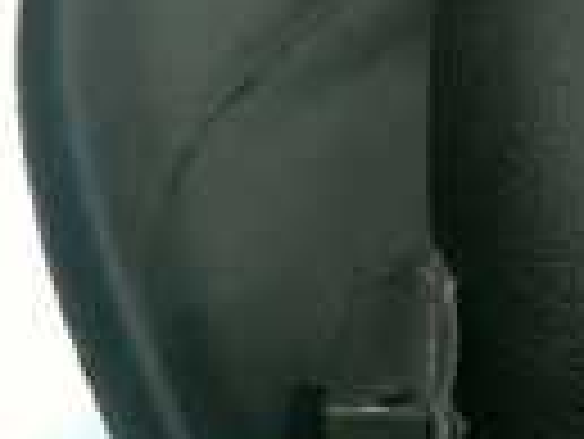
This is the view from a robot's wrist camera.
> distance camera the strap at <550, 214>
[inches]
3.4 inches
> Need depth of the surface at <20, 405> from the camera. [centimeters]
27.7 centimeters
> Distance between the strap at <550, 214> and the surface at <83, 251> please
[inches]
2.1 inches
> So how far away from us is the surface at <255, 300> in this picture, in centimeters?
11.7 centimeters
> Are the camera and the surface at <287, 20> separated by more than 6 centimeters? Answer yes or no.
yes
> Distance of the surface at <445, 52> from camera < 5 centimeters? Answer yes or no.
no
